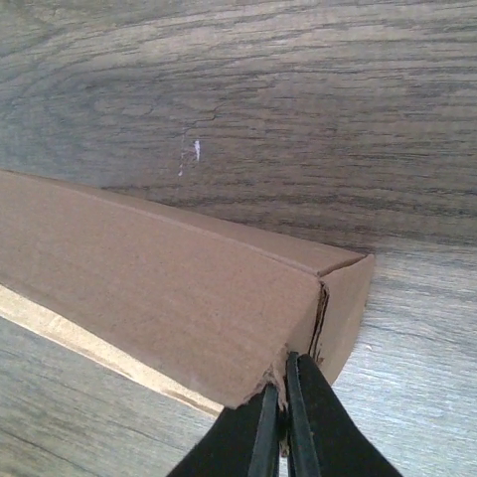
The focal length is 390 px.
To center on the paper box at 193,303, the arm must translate left.
